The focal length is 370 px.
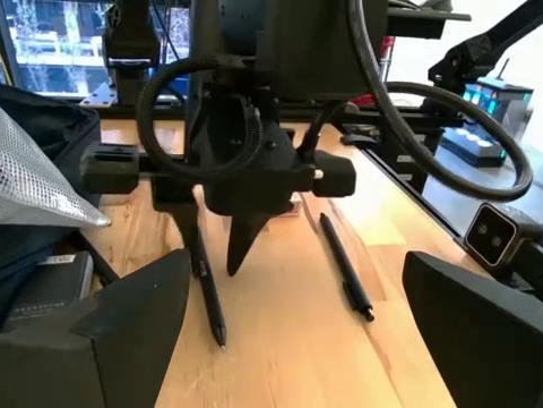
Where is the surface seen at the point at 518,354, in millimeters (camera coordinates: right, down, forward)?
(43, 26, 64)

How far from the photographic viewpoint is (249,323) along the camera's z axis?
25.4 centimetres

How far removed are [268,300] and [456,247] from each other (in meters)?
0.201

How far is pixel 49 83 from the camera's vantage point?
9.540 feet

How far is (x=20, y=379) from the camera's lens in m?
0.043

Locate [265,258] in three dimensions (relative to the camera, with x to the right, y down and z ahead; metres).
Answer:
(-0.006, 0.048, 0.321)

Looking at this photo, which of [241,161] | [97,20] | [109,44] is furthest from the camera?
[97,20]

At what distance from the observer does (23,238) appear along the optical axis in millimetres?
252

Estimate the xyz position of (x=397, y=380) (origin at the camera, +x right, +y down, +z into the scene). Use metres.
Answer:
(0.077, 0.108, 0.223)

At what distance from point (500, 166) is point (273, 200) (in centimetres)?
304.4

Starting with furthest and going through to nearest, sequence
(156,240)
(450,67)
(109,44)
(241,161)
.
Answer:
1. (450,67)
2. (109,44)
3. (156,240)
4. (241,161)

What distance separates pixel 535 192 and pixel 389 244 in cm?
253.8

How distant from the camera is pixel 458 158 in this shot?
283.6 cm

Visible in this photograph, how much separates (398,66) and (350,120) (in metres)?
2.586

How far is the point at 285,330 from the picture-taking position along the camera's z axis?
25.2 cm

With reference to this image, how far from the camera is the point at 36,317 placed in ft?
0.702

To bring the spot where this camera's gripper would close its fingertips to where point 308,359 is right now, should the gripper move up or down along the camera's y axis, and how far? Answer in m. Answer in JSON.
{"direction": "down", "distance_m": 0.079}

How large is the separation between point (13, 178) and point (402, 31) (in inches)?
41.01

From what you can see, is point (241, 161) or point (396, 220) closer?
point (241, 161)

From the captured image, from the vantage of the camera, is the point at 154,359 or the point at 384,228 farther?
the point at 384,228

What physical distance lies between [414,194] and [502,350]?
0.409 meters

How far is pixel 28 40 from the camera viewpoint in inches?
110.09

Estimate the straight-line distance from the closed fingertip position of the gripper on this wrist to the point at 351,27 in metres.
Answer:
0.102

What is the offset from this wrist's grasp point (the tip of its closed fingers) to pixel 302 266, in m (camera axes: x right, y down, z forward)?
(0.018, 0.034, 0.204)

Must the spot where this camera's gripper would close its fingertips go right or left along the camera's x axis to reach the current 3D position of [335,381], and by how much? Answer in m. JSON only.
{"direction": "right", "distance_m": 0.030}

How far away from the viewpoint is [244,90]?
0.723 ft

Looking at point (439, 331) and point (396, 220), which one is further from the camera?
point (396, 220)
